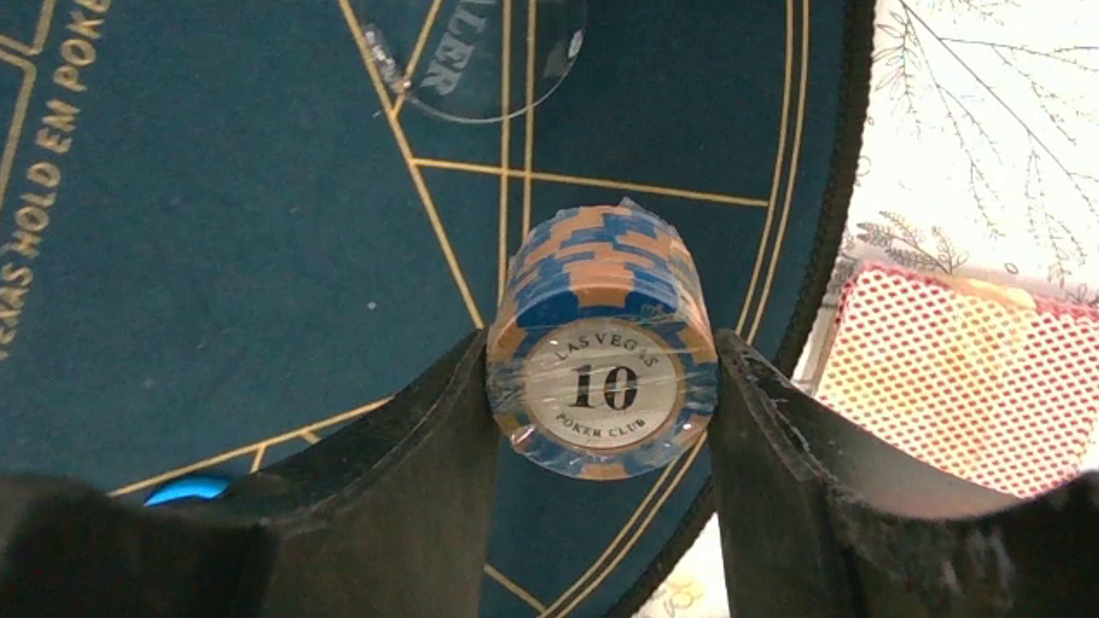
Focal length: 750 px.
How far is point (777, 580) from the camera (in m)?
0.09
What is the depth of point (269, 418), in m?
0.25
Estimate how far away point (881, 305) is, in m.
0.23
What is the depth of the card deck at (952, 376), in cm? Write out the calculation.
Physical span ~ 9.1 cm
Endpoints: (831, 345), (1097, 413)
Span in the image = sqrt((1097 - 831)**2 + (413 - 345)**2) = 275 px
Depth = focal length * physical span / span in the image = 750 * 9.1 / 275 = 24.8 cm
